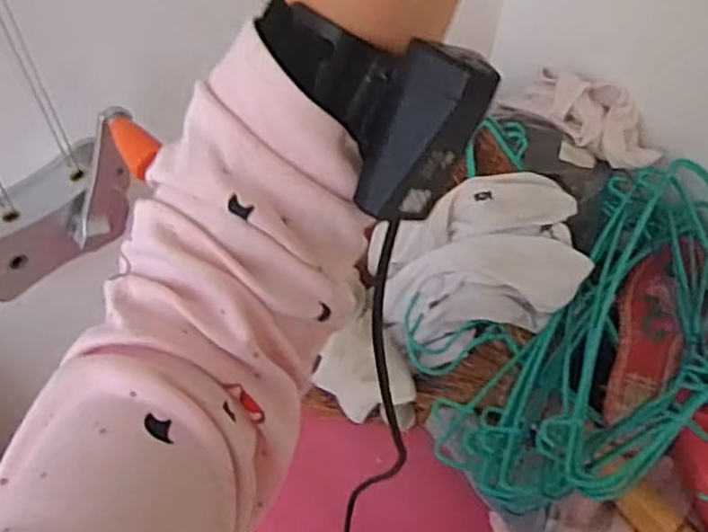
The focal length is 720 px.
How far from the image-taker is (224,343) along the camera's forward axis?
292 mm

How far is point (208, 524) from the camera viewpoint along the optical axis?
0.855 ft

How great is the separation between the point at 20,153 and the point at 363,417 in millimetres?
434

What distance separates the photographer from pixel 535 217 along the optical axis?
2.434 ft

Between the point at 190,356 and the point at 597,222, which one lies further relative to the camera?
the point at 597,222

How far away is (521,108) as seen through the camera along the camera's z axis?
0.848 meters

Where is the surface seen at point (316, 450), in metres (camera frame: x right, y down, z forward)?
(-0.041, 0.204, 0.798)

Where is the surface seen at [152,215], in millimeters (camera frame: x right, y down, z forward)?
(-84, -21, 300)

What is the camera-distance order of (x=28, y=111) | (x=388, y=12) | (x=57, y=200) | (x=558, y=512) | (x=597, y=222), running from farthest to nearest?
(x=597, y=222)
(x=558, y=512)
(x=57, y=200)
(x=28, y=111)
(x=388, y=12)

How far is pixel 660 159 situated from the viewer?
32.12 inches

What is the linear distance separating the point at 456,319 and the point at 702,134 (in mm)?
379

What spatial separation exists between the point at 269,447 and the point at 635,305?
58.3cm

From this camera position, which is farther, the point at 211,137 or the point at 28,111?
the point at 28,111

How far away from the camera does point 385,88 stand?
0.902 ft

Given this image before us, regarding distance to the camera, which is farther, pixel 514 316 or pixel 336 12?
pixel 514 316

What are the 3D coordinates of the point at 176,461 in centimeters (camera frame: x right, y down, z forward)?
(-6.2, 6.9, 25.3)

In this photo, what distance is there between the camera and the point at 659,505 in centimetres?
69.1

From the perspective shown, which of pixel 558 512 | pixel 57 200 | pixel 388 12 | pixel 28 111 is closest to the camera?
pixel 388 12

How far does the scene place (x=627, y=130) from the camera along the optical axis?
0.803 m

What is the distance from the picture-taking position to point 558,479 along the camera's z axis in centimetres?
61.7

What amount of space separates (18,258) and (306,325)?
37.8 centimetres

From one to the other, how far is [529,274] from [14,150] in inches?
19.09

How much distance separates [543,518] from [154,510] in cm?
54.6
